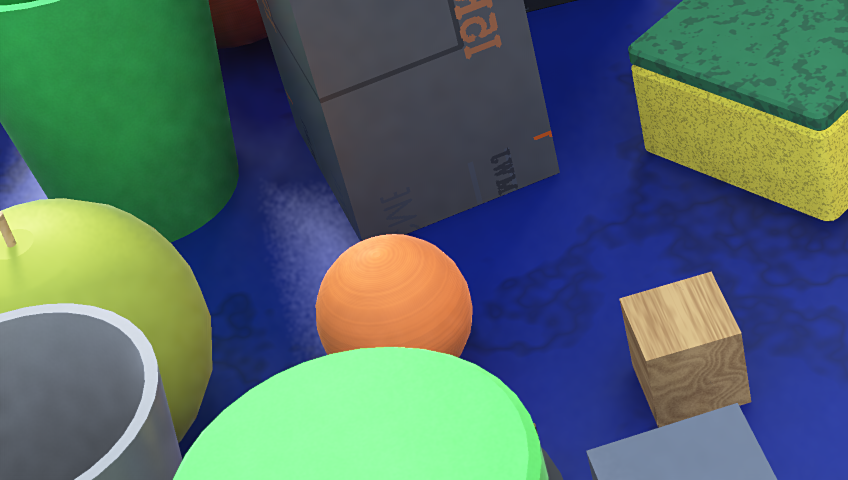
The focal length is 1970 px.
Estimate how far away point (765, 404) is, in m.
0.512
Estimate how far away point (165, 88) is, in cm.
57.9
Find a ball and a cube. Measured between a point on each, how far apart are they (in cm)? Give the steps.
Ball: at (394, 298), depth ≈ 51.6 cm
Cube: at (686, 349), depth ≈ 49.8 cm
Difference in the image plane ≈ 7.5 cm
Depth difference = 51.6 - 49.8 = 1.8 cm
Distance = √(difference in the image plane² + depth difference²) = √(7.5² + 1.8²) = 7.7 cm
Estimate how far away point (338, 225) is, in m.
0.605
